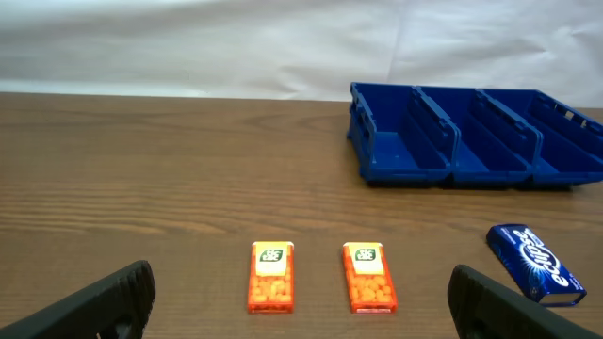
Along its longest axis, the small orange plastic mint box near [270, 276] measures 0.062 metres.
In camera coordinates, the small orange plastic mint box near [270, 276] has a depth of 0.256 metres.
Measured across, the small orange plastic mint box near [270, 276] comes to 0.035 metres.
